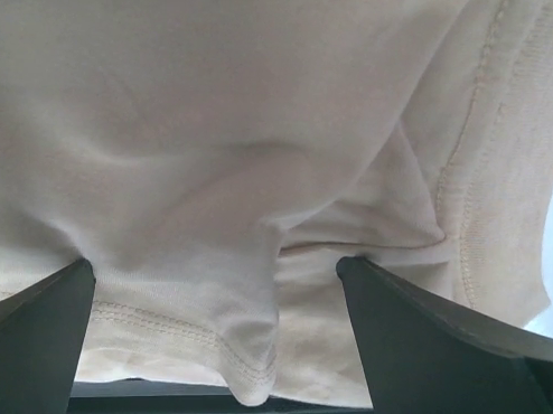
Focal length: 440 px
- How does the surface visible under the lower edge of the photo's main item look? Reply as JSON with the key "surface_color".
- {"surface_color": "dark"}
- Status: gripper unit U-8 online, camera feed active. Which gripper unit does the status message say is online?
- Unit U-8
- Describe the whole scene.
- A pale beige or off-white cloth with stitched hems fills most of the view, lying in soft folds. Two dark gripper fingers reach in from the lower left and lower right corners. A strip of something dark shows along the bottom edge.
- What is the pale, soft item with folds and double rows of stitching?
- It is a piece of fabric that looks like a garment.
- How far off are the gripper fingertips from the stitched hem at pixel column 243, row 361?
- Roughly 39 mm
